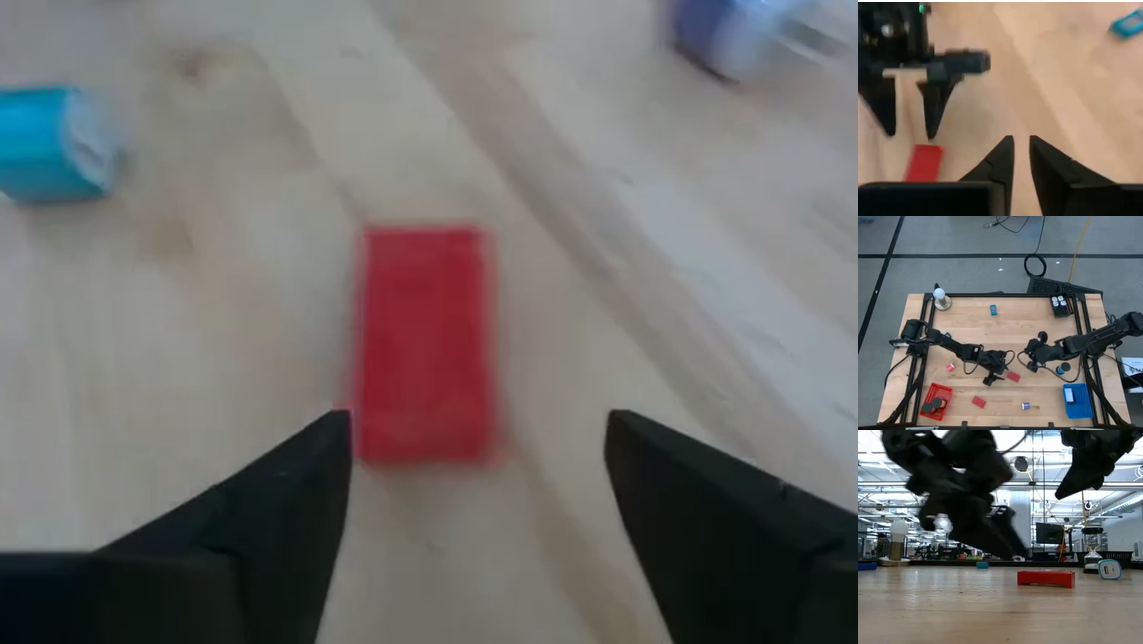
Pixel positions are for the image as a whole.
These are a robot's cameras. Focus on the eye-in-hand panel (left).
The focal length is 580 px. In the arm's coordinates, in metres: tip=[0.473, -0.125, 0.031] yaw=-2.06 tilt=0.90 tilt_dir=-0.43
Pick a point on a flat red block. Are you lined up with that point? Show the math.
Flat red block: at (423, 341)
Spot straight below the gripper: (478, 469)
Error right in the picture ≈ -0.011 m
Error up in the picture ≈ 0.028 m
Picture right, in the arm's axes = (cos(yaw), sin(yaw)) = (cos(-2.06), sin(-2.06)) = (-0.470, -0.883)
Picture up, in the arm's axes = (-sin(yaw), cos(yaw)) = (0.883, -0.470)
Move = error right × picture right + error up × picture up = -0.011 × (-0.470, -0.883) + 0.028 × (0.883, -0.470) = (0.030, -0.003) m
Goal = tip + move = (0.473, -0.125) + (0.030, -0.003) = (0.503, -0.128) m
Length of the move = √(0.030² + (-0.003)²) = 0.030 m
Lined up (within 0.02 m)? 0.030 ≥ 0.02, so no
